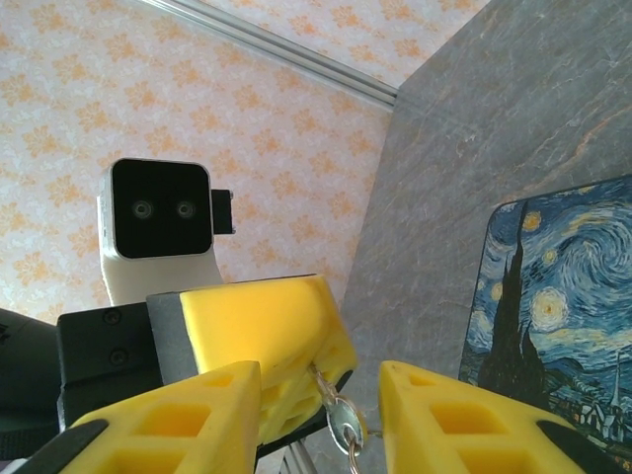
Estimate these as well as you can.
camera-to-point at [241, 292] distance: 100 millimeters
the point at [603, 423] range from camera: 158 millimeters
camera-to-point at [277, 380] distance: 95 millimeters
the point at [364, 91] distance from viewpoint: 816 millimeters
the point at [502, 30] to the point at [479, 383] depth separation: 243 millimeters
